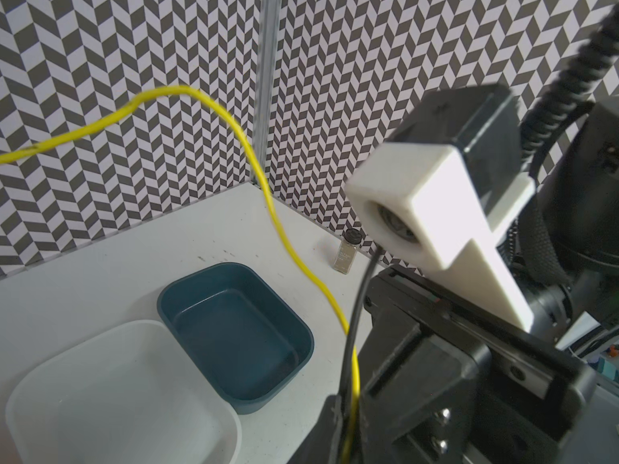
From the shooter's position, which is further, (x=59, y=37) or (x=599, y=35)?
(x=59, y=37)

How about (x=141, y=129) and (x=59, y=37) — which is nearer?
(x=59, y=37)

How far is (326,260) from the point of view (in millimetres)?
743

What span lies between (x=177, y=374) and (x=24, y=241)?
0.35 metres

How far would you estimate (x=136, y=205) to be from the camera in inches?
26.46

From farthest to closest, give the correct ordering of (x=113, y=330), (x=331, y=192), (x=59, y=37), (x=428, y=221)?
(x=331, y=192), (x=59, y=37), (x=113, y=330), (x=428, y=221)

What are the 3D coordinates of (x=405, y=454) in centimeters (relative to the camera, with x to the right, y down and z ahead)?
(4.0, 8.7, 10.2)

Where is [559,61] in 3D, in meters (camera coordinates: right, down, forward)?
(0.420, -0.270, 0.426)

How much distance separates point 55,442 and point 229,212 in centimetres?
56.7

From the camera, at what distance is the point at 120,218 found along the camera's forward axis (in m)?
0.66

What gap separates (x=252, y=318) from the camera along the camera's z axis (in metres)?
0.55

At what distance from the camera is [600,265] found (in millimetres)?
128

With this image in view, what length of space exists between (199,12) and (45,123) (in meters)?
0.33

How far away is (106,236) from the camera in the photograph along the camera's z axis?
651 mm

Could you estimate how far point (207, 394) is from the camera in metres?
0.41

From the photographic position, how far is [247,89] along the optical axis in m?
0.78

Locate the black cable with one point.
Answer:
(359,309)

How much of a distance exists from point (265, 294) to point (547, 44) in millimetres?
642
